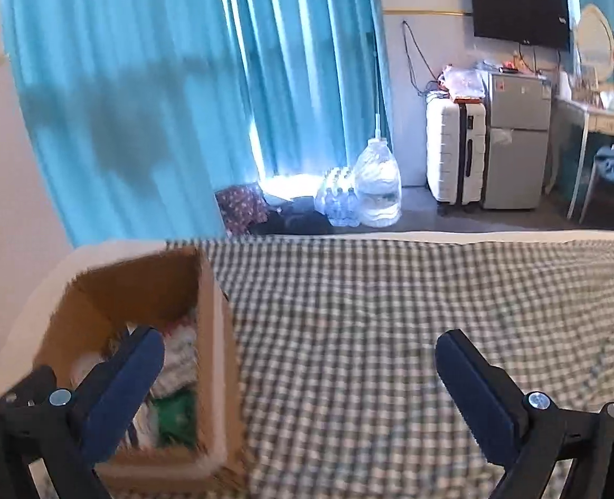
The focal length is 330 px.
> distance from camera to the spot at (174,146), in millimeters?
1251 mm
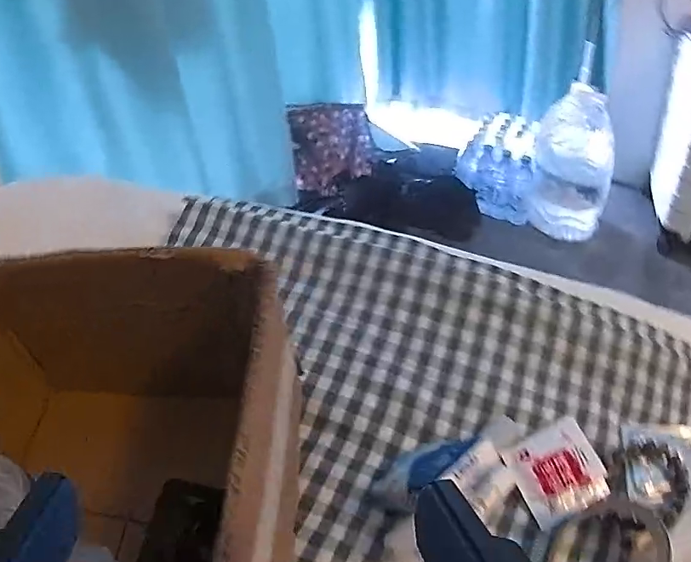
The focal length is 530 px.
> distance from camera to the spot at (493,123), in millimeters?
1651 mm
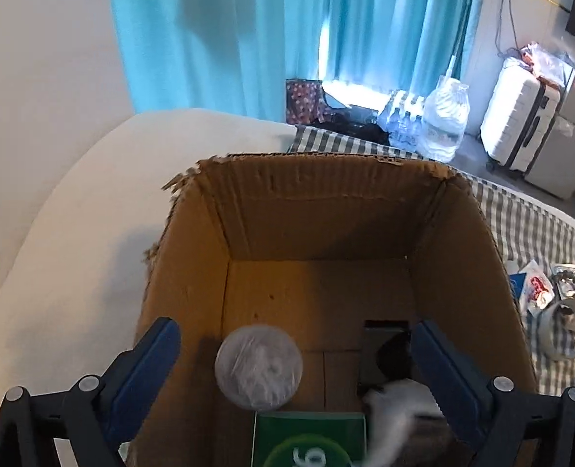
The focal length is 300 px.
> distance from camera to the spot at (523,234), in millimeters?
341 mm
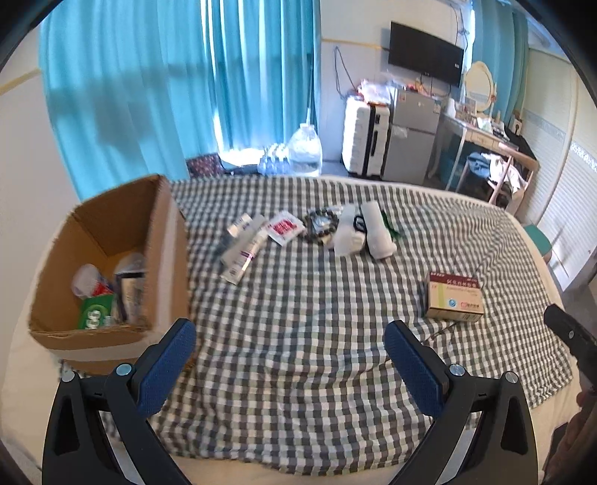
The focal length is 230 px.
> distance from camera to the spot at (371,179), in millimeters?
1724 mm
